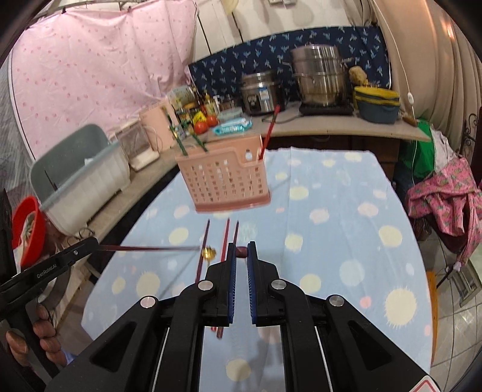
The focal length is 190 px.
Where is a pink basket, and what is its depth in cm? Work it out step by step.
Location: (224, 184)
Opposite edges: (217, 142), (236, 209)
Span in the image = sqrt((236 - 217)^2 + (209 - 142)^2) = 70 px
True span: about 16.1 cm
Depth = focal length * true span / span in the image = 190 * 16.1 / 70 = 43.7 cm
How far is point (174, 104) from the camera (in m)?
1.15
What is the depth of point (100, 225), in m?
0.47
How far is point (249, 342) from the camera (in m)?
0.21
